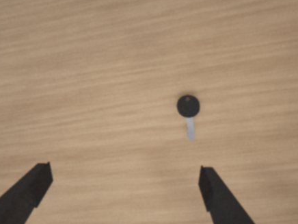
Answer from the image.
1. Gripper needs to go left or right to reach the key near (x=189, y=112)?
right
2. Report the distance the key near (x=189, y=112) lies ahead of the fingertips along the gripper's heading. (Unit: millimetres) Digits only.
67
